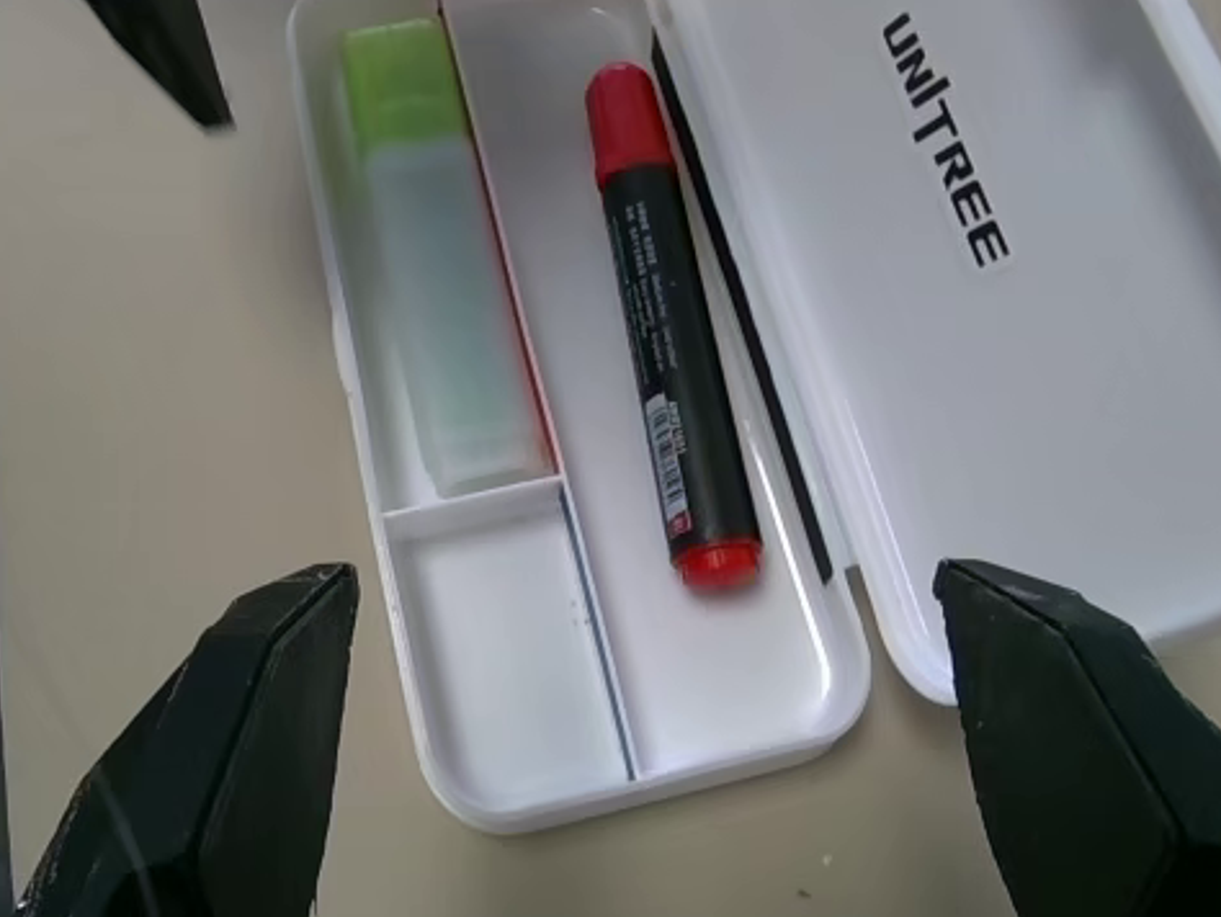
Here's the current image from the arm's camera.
- Distance (the red-and-black marker pen, the lime-green highlighter): 6 cm
